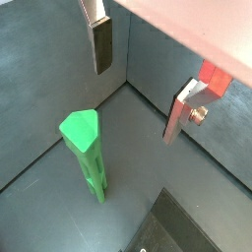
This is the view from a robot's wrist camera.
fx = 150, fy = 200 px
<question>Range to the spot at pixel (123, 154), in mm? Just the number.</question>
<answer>320</answer>
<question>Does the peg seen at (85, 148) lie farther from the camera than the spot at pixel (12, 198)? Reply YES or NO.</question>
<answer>NO</answer>
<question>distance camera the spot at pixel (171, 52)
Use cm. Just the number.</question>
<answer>35.0</answer>
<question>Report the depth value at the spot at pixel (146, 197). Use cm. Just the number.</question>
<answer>28.0</answer>
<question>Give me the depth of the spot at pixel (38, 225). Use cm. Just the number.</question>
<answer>25.8</answer>
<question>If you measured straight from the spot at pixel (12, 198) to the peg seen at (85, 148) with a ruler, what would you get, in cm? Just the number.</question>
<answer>22.4</answer>
